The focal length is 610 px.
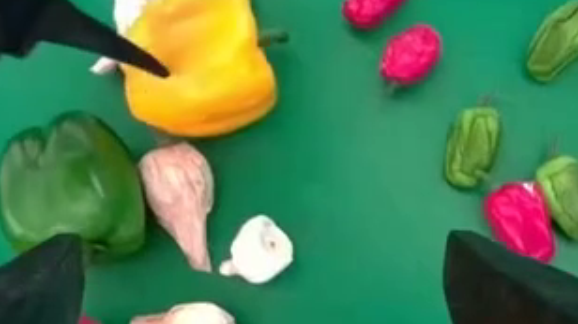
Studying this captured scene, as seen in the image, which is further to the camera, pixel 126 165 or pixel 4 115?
pixel 4 115

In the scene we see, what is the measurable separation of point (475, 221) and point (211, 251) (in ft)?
0.450

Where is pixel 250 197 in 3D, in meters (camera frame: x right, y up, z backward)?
(-0.022, -0.020, -0.340)

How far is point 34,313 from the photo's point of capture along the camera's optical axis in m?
0.078

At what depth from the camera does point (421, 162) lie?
0.325 meters

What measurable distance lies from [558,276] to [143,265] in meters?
0.285

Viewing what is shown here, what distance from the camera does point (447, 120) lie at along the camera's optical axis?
0.327 meters

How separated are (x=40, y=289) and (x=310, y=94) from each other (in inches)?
10.90

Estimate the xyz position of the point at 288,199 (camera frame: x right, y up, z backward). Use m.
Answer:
(-0.002, -0.020, -0.336)

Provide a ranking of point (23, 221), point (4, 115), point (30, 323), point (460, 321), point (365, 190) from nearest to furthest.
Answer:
point (30, 323) < point (460, 321) < point (23, 221) < point (365, 190) < point (4, 115)

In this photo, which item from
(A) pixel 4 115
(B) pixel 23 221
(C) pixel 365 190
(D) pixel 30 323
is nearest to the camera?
(D) pixel 30 323

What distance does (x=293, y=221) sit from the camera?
332 millimetres

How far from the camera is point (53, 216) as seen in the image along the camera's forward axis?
0.285m

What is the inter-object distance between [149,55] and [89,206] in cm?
7.9

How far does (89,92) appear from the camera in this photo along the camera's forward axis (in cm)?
38.2

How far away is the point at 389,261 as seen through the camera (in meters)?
0.317

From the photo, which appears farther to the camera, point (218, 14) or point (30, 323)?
point (218, 14)

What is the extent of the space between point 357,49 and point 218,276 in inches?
5.80

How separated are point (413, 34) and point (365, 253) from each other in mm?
115

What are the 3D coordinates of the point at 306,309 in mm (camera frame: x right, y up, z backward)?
(8, -76, -319)

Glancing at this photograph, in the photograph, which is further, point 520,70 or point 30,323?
point 520,70

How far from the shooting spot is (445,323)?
11.95 inches

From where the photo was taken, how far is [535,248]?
11.29 inches
